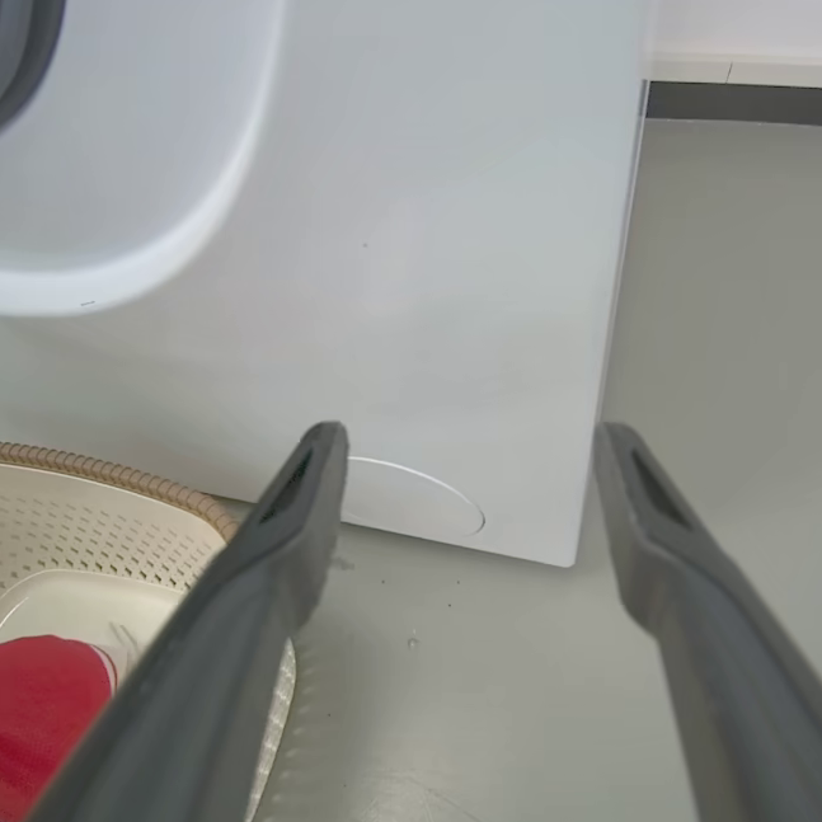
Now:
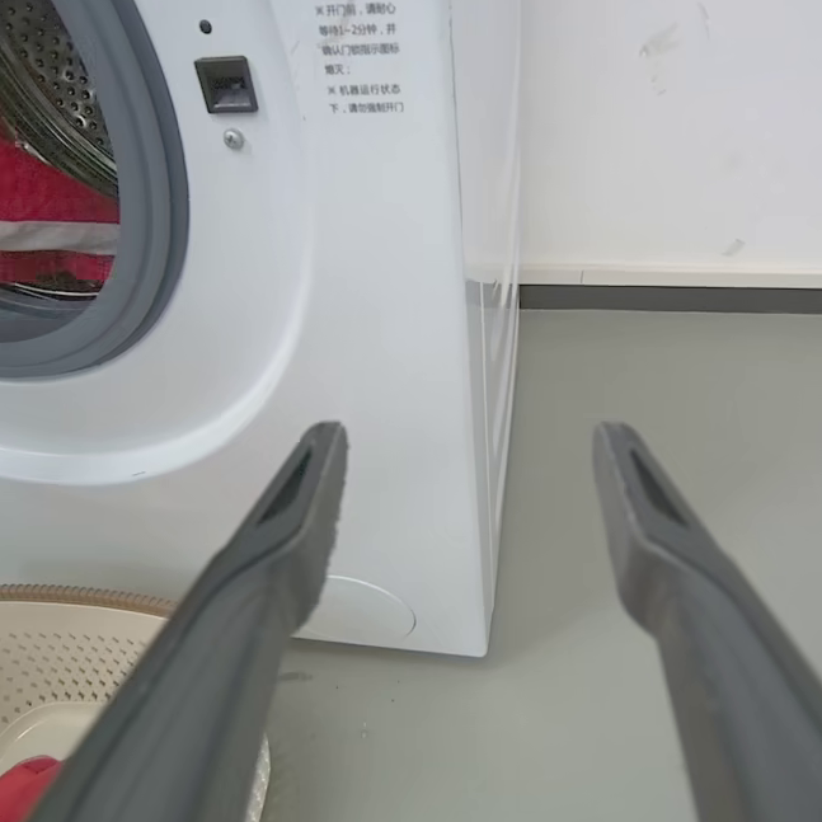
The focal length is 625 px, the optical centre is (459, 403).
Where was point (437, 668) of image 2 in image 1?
[506, 572]
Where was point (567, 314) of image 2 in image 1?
[699, 126]
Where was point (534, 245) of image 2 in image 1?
[667, 23]
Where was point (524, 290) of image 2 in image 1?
[653, 88]
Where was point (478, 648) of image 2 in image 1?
[561, 558]
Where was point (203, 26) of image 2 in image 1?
out of view
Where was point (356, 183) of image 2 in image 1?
out of view
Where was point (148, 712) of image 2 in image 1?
on the gripper
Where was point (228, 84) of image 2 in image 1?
out of view
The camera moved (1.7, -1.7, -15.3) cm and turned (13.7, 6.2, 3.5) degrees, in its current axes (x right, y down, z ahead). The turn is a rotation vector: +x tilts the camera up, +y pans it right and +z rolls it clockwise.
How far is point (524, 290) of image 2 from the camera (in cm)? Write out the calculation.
Match in image 1: (653, 88)
Lens distortion: small
With the camera's turn undone = (653, 88) rotated by (-13.7, -6.2, -3.5) degrees = (555, 256)
Shift in y = 256 - 290 = -34 px
Pixels from centre = 256 - 403 = -147 px
Depth = (focal length · move down - pixels from centre · move ahead) / shift = (625 · (-1.7) - (-147) · (-15.3)) / (-34) = (-1062.5 - 2249.1) / (-34) = -3311.6 / (-34) = 97.4 cm
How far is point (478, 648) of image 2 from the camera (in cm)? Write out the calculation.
Match in image 1: (561, 558)
Lens distortion: small
With the camera's turn undone = (561, 558) rotated by (-13.7, -6.2, -3.5) degrees = (513, 722)
Shift in y = 722 - 648 = 74 px
Pixels from centre = 722 - 403 = 319 px
Depth = (focal length · move down - pixels from centre · move ahead) / shift = (625 · (-1.7) - 319 · (-15.3)) / 74 = (-1062.5 - (-4880.7)) / 74 = 3818.2 / 74 = 51.6 cm
